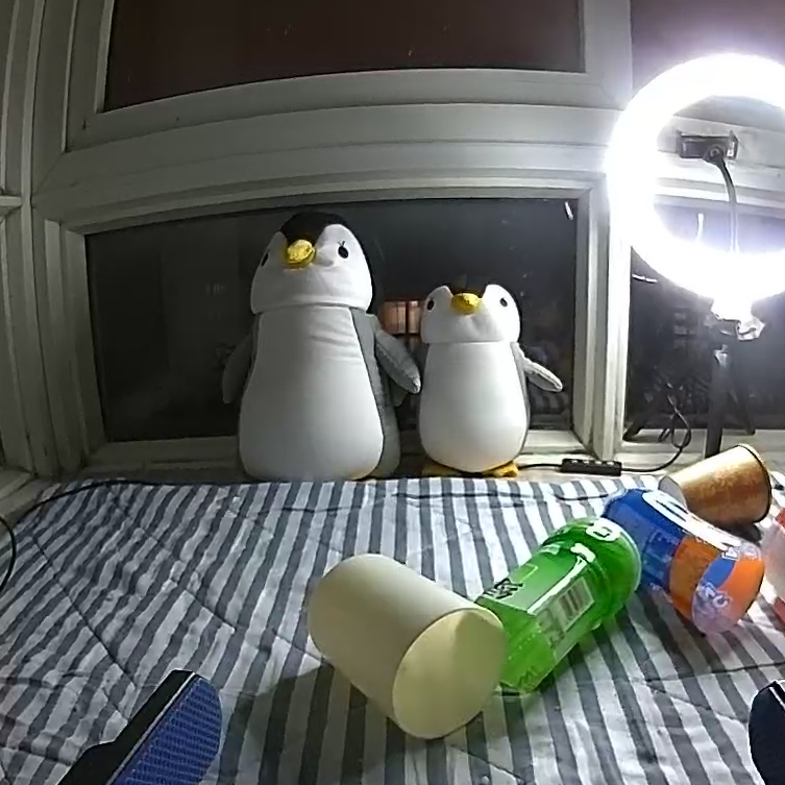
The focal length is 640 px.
Is it true that the green bottle located at 578,579 is anywhere but the right half of the image?

no

From the camera's view, to catch the cream cylindrical cup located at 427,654 before it topples sideways into the green bottle located at 578,579, put the support on its left or right side?

right

